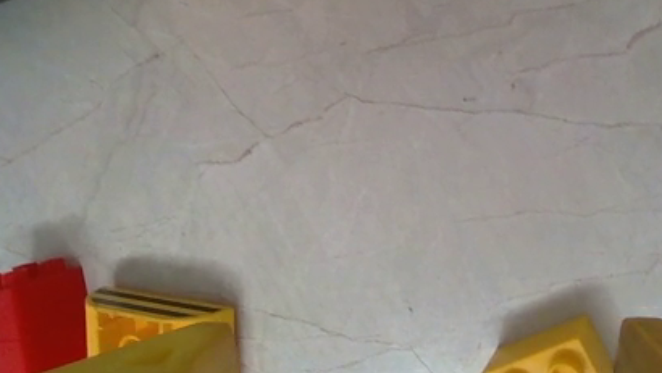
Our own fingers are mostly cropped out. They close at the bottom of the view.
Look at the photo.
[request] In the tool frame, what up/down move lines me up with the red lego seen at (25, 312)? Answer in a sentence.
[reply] The gripper's vertical error to the red lego seen at (25, 312), expressed in its own frame, is 9.9 centimeters down.
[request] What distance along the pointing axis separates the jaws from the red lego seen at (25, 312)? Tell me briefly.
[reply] Estimated 11.2 centimeters.
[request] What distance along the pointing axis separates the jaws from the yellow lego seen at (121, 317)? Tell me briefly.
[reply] Estimated 10.5 centimeters.
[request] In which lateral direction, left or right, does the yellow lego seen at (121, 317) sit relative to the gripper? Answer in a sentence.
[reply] For the yellow lego seen at (121, 317), it's left.
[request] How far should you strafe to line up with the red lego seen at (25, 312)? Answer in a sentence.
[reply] It's 14.9 centimeters to the left.
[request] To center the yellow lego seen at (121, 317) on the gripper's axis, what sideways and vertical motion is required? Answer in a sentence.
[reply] Move 10.8 centimeters to the left and 9.4 centimeters down.
